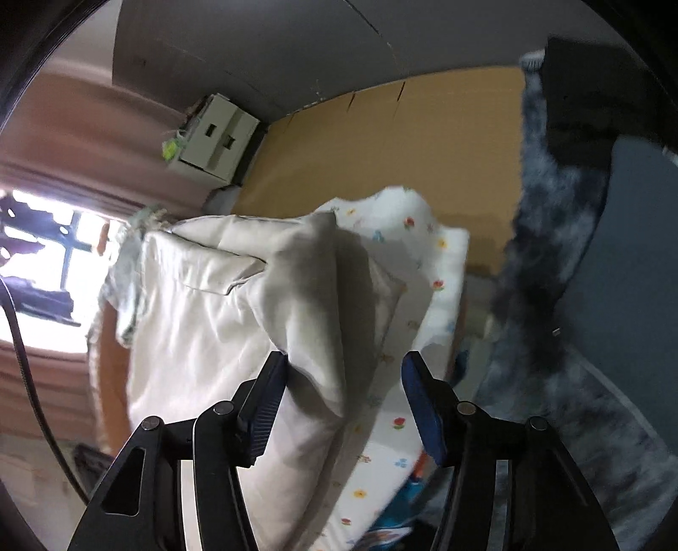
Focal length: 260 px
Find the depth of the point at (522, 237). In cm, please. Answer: 41.5 cm
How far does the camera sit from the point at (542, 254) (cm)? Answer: 38.4 cm
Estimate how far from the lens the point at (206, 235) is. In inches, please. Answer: 7.2 in
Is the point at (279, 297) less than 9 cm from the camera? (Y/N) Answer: N
